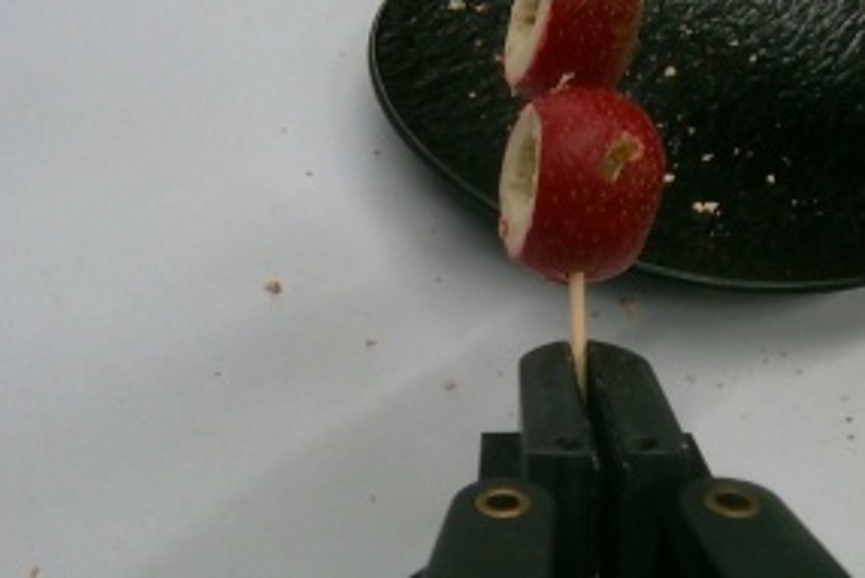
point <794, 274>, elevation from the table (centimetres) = 2
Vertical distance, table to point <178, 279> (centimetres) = 0
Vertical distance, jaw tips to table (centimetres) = 4
